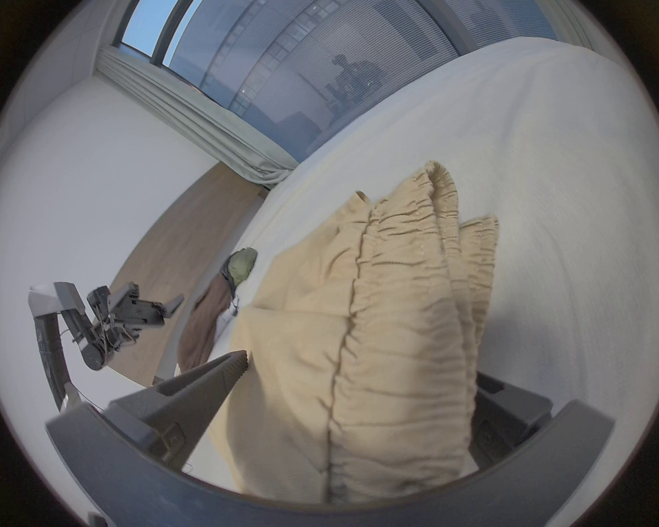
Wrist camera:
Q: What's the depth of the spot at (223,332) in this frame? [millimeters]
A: The depth is 360 millimeters.
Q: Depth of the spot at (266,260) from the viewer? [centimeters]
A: Looks like 39.6 centimeters.
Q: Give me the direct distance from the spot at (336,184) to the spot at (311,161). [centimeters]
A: approx 64.6 centimeters
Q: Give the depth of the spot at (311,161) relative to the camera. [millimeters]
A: Its depth is about 845 millimeters.
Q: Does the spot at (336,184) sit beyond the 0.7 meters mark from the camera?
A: no
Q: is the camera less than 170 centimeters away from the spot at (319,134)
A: yes
